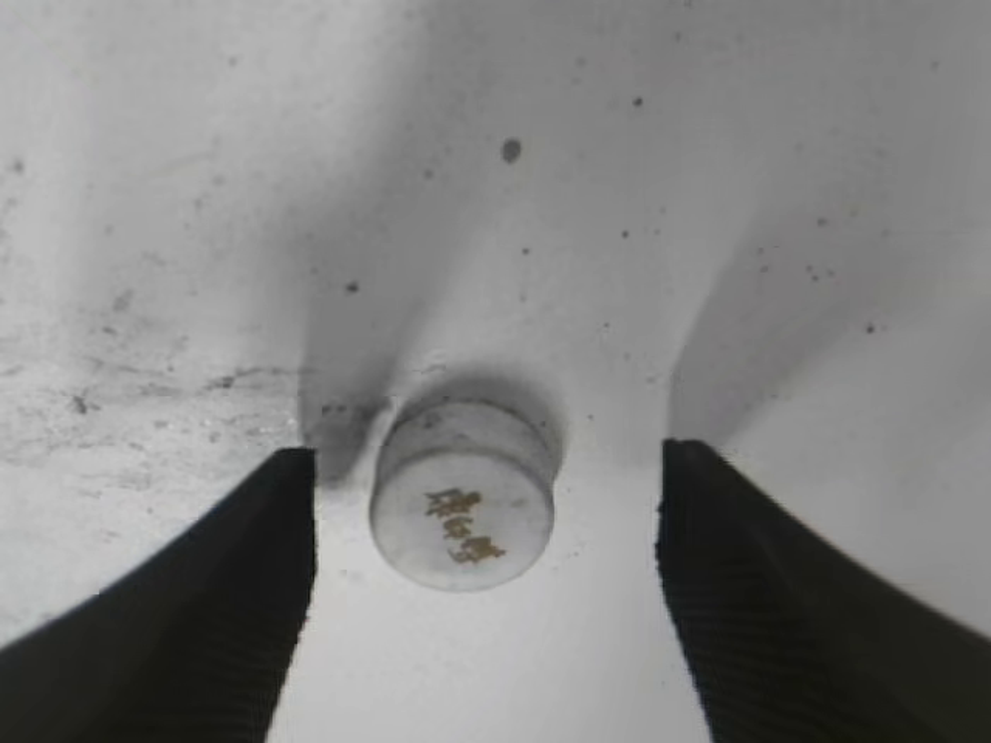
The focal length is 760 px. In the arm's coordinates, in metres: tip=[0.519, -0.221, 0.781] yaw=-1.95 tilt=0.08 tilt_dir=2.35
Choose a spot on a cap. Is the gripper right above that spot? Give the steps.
Cap: pixel (462, 496)
Going straight down, the gripper lands at: (492, 502)
Error right in the image: about -0.004 m
Error up in the image: about 0.006 m
Image right, in the arm's axes = (cos(yaw), sin(yaw)) = (cos(-1.95), sin(-1.95)) = (-0.370, -0.929)
Image up, in the arm's axes = (-sin(yaw), cos(yaw)) = (0.929, -0.370)
Move = error right * image right + error up * image up = -0.004 * (-0.370, -0.929) + 0.006 * (0.929, -0.370) = (0.007, 0.001) m
Target = tip + move = (0.519, -0.221) + (0.007, 0.001) = (0.526, -0.220) m
Distance to move = sqrt(0.007^2 + 0.001^2) = 0.007 m
Lined up (within 0.02 m)? 0.007 < 0.02, so yes
